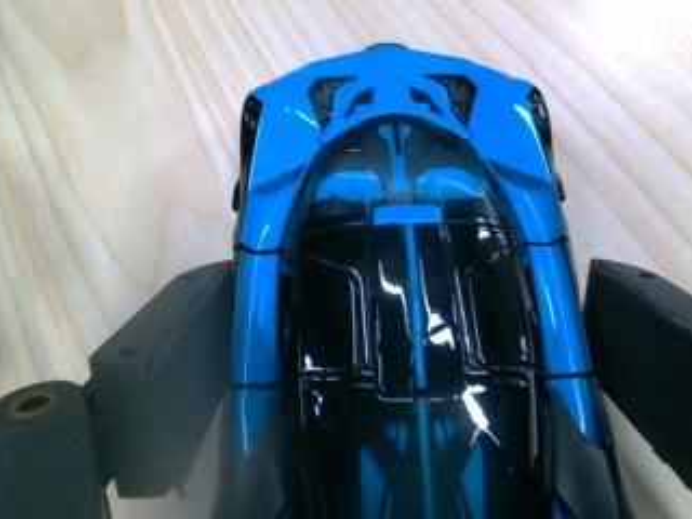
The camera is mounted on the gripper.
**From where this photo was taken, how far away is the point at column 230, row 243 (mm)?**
117 millimeters

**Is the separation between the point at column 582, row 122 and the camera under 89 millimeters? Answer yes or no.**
No

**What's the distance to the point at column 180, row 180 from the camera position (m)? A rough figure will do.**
0.13 meters

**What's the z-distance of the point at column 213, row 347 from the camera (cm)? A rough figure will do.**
8 centimeters

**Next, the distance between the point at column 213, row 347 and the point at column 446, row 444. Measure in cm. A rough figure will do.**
4 centimeters

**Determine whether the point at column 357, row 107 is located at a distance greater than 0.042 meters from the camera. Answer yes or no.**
Yes

